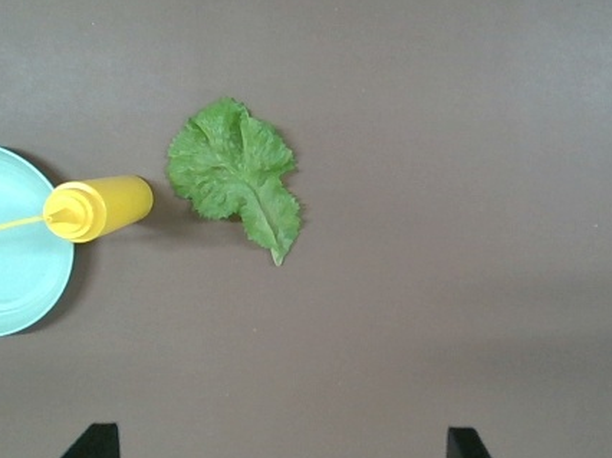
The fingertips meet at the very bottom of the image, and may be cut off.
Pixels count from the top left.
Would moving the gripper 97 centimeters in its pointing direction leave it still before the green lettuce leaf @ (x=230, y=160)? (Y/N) N
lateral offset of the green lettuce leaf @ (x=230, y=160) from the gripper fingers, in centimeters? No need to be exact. Best guess: 8 centimeters to the left.
